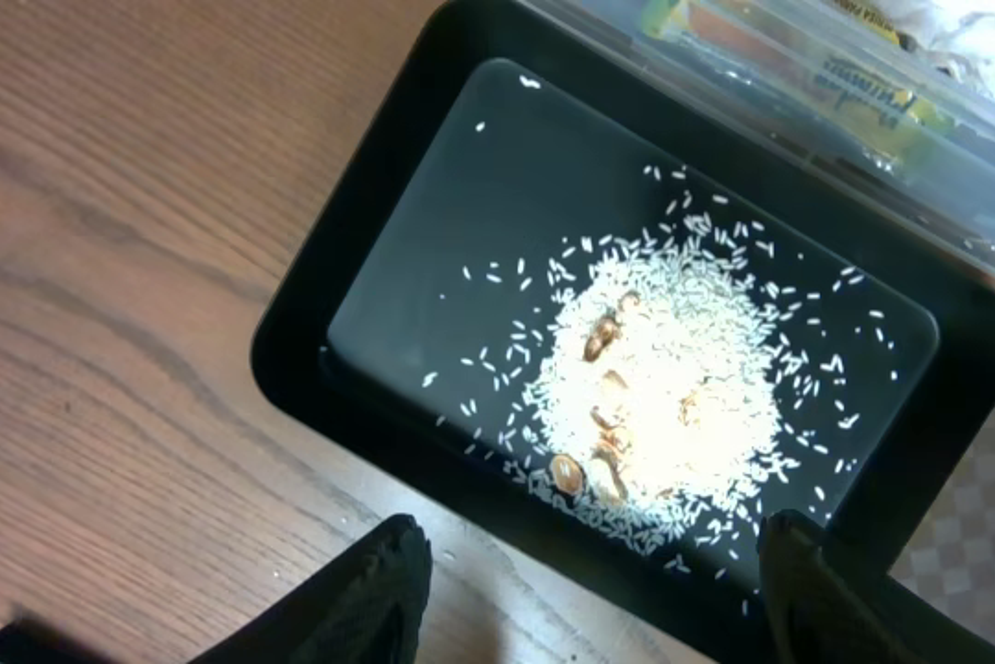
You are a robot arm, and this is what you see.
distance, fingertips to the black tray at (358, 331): 21.2 centimetres
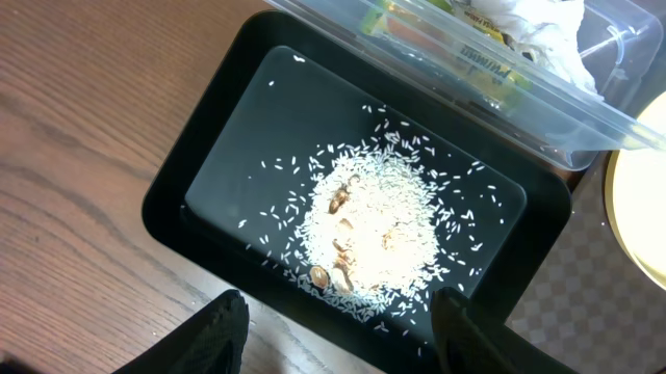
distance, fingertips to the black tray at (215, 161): 21.3 centimetres
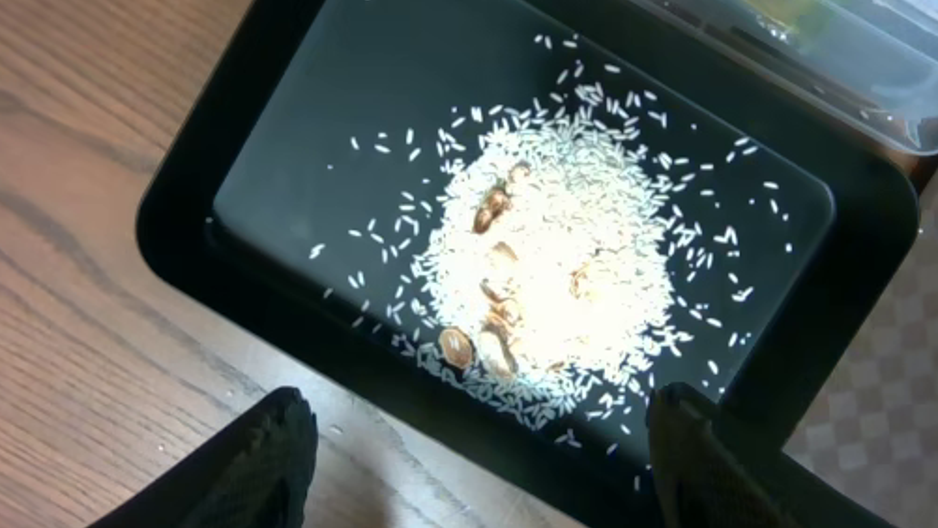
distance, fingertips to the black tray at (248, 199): 21.1 centimetres
